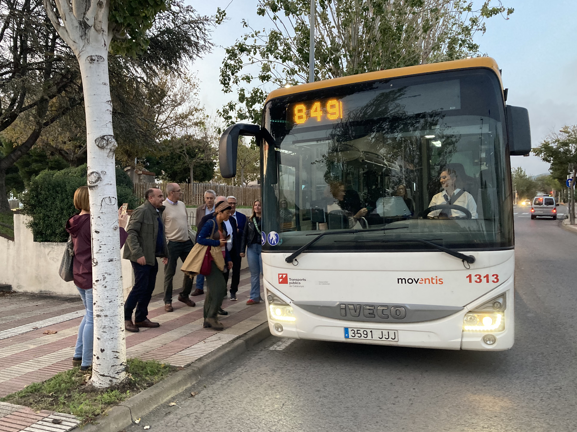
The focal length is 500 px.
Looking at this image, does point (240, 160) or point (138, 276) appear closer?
point (138, 276)

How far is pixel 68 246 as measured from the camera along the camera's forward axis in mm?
4840

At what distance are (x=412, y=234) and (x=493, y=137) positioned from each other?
3.83ft

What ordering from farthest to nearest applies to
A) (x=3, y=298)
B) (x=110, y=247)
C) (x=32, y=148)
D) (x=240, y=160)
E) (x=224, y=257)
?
(x=240, y=160) → (x=32, y=148) → (x=3, y=298) → (x=224, y=257) → (x=110, y=247)

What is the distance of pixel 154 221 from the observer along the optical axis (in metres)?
6.70

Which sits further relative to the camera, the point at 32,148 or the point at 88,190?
the point at 32,148

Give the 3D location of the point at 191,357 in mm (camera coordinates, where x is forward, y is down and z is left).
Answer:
(5343, 1506, 1028)

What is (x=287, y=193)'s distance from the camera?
536cm

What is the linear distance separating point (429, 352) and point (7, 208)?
1337 cm

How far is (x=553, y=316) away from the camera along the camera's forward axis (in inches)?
291

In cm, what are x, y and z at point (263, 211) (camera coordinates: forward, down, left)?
(545, -5, 27)

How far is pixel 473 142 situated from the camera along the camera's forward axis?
4712mm

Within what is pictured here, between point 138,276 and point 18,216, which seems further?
point 18,216

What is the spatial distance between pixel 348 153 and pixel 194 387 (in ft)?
9.03

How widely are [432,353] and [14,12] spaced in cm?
1396

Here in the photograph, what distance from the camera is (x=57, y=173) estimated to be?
9580 millimetres

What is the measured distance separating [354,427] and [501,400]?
4.53 feet

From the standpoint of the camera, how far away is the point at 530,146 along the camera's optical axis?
4.80 m

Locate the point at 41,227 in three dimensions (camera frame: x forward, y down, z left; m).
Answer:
(9.35, 0.21, 4.60)

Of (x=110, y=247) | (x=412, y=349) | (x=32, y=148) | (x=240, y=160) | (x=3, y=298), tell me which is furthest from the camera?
(x=240, y=160)

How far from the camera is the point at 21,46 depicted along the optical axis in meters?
14.3

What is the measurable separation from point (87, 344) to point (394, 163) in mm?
3410

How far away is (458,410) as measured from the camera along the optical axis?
4001 millimetres
